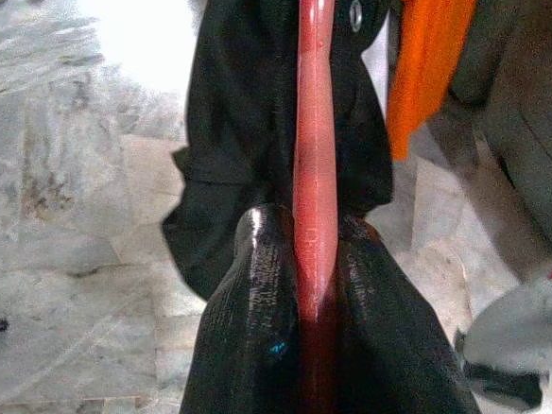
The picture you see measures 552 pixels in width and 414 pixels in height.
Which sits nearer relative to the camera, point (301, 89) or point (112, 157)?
point (301, 89)

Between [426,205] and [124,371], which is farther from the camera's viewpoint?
[426,205]

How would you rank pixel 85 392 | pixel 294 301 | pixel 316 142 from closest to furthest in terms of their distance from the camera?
pixel 294 301 < pixel 316 142 < pixel 85 392

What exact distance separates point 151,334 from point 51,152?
71.1cm

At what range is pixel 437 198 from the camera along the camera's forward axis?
102.9 cm

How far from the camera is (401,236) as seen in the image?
95.6cm

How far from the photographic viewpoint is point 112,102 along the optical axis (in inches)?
52.65

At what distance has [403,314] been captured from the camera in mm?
62

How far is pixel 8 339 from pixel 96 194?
1.332ft

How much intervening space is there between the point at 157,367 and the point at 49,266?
39.0 centimetres

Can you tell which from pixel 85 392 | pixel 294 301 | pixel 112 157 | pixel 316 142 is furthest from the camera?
pixel 112 157

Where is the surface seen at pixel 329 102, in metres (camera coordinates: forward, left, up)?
(0.100, -0.014, 0.027)

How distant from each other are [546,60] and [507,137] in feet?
0.783

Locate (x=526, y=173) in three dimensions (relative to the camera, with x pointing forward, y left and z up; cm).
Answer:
(97.2, -63.7, 8.6)

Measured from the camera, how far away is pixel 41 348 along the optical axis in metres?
0.843

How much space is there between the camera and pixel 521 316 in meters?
0.360

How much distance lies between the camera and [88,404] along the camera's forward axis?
2.538 ft

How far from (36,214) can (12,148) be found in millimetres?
320

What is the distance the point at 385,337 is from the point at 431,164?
113.6cm

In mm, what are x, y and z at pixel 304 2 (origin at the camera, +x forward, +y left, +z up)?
(104, -8, 56)

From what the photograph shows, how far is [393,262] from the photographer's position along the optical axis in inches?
2.89

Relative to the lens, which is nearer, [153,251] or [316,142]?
[316,142]

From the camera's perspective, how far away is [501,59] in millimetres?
1021
